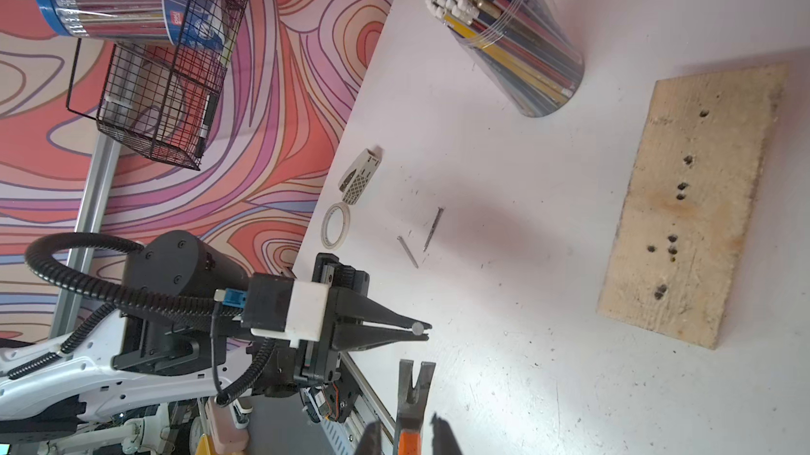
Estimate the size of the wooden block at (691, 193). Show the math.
True size ≈ 20.0 cm
Edge pixels: (656, 331), (723, 72)
Size in pixels = sqrt((723 - 656)^2 + (331 - 72)^2) = 268 px
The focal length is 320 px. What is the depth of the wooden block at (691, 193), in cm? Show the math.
Distance = focal length * true size / size in pixels = 320 * 20.0 / 268 = 23.9 cm
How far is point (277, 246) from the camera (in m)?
0.782
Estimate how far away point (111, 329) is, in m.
0.312
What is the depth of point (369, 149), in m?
0.625
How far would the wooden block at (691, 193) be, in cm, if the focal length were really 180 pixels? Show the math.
Distance = focal length * true size / size in pixels = 180 * 20.0 / 268 = 13.4 cm
